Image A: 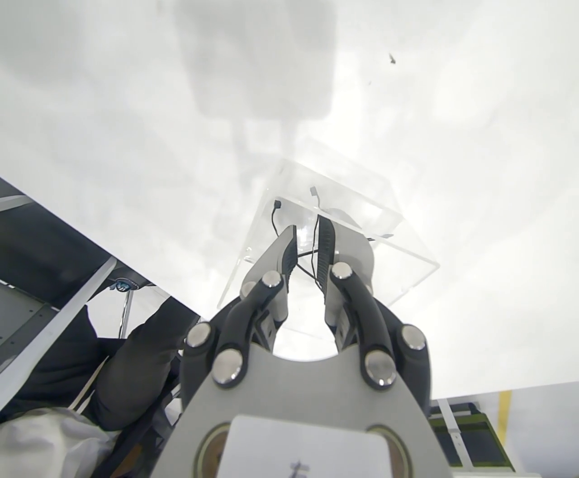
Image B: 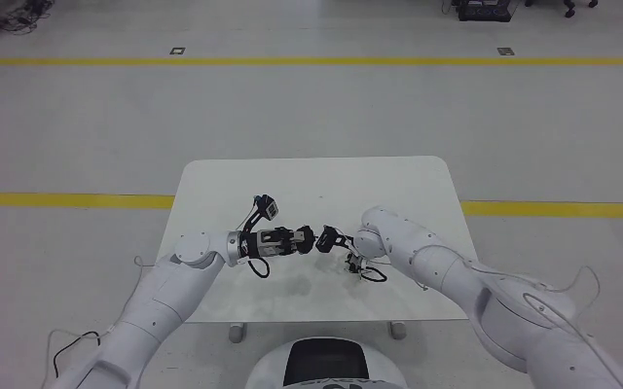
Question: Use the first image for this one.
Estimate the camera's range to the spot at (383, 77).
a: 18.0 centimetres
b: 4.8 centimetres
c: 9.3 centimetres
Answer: c

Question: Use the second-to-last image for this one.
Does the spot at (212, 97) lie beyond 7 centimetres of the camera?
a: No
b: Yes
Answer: b

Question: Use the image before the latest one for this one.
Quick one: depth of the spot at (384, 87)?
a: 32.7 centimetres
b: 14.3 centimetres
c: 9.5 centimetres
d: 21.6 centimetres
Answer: c

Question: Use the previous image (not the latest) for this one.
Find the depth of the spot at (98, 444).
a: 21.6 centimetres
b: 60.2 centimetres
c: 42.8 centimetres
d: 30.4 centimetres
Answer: b

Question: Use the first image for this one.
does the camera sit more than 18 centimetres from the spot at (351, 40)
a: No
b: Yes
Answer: a

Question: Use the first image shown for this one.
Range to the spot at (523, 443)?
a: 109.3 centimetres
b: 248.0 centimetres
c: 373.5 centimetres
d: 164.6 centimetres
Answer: b

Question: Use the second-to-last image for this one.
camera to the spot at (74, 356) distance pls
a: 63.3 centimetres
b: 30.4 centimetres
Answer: a

